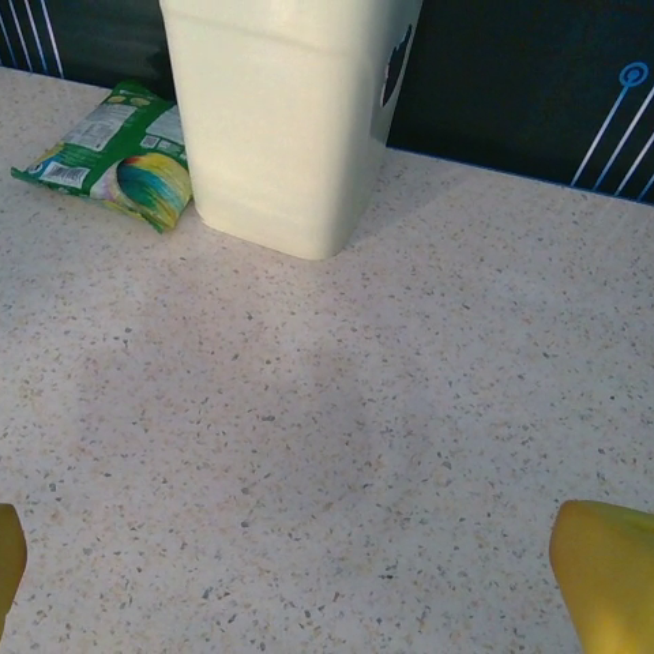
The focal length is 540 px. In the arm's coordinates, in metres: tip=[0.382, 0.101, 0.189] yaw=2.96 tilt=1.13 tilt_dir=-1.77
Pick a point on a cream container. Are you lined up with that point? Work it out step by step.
Cream container: at (284, 123)
Spot straight below the gripper: below the picture
Gap right in the picture ≈ 0.004 m
Gap up in the picture ≈ 0.247 m
Picture right, in the arm's axes = (cos(yaw), sin(yaw)) = (cos(2.96), sin(2.96)) = (-0.984, 0.181)
Picture up, in the arm's axes = (-sin(yaw), cos(yaw)) = (-0.181, -0.984)
Move = gap right × picture right + gap up × picture up = 0.004 × (-0.984, 0.181) + 0.247 × (-0.181, -0.984) = (-0.049, -0.242) m
Target = tip + move = (0.382, 0.101) + (-0.049, -0.242) = (0.333, -0.141) m
Distance to move = √((-0.049)² + (-0.242)²) = 0.247 m
Lined up (within 0.02 m)? 0.247 ≥ 0.02, so no
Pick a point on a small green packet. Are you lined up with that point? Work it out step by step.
Small green packet: at (113, 156)
Spot straight below the gripper: below the picture
Gap right in the picture ≈ -0.123 m
Gap up in the picture ≈ 0.327 m
Picture right, in the arm's axes = (cos(yaw), sin(yaw)) = (cos(2.96), sin(2.96)) = (-0.984, 0.181)
Picture up, in the arm's axes = (-sin(yaw), cos(yaw)) = (-0.181, -0.984)
Move = gap right × picture right + gap up × picture up = -0.123 × (-0.984, 0.181) + 0.327 × (-0.181, -0.984) = (0.062, -0.344) m
Target = tip + move = (0.382, 0.101) + (0.062, -0.344) = (0.444, -0.243) m
Distance to move = √(0.062² + (-0.344)²) = 0.350 m
Lined up (within 0.02 m)? 0.350 ≥ 0.02, so no
